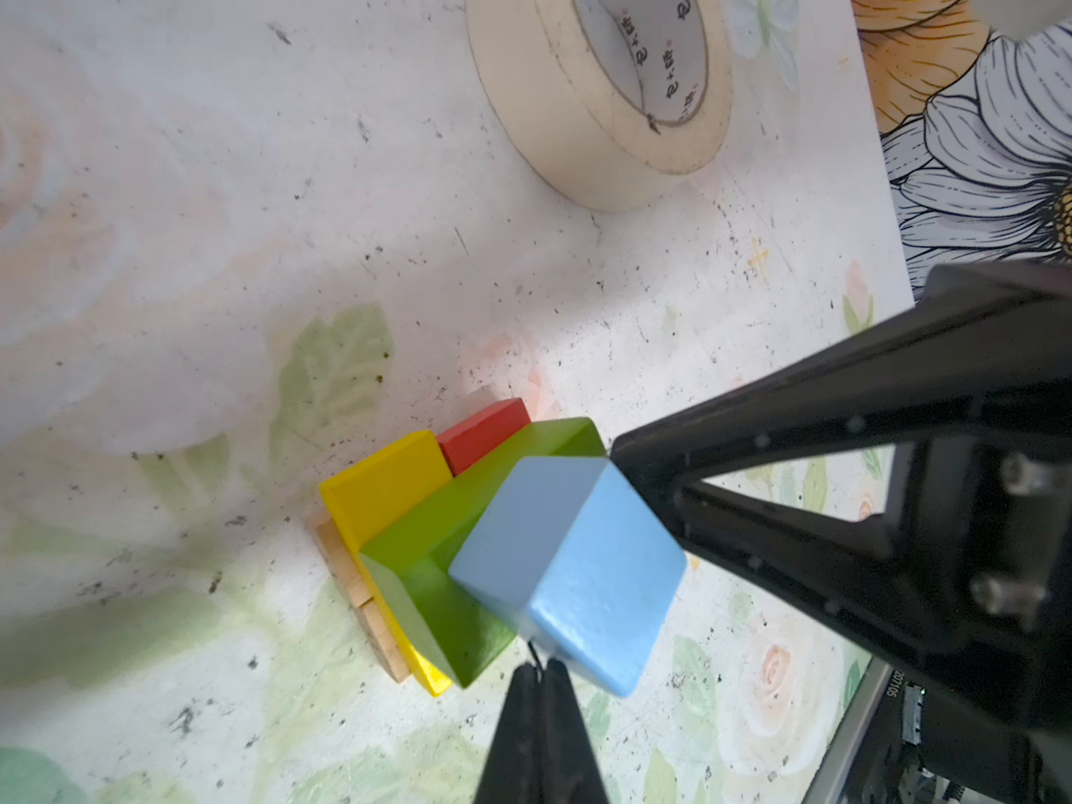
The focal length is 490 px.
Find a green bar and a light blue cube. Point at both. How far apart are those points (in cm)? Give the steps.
Green bar: at (451, 626), depth ≈ 9.9 cm
Light blue cube: at (570, 561), depth ≈ 8.3 cm
Difference across the image ≈ 2.9 cm
Depth difference = 9.9 − 8.3 = 1.6 cm
Total distance = √(difference across the image² + depth difference²) = √(2.9² + 1.6²) = 3.3 cm
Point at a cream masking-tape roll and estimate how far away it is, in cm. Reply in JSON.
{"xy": [604, 76], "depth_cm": 17.2}
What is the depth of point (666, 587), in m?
0.095
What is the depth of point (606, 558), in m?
0.087
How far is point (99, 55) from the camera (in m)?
0.119
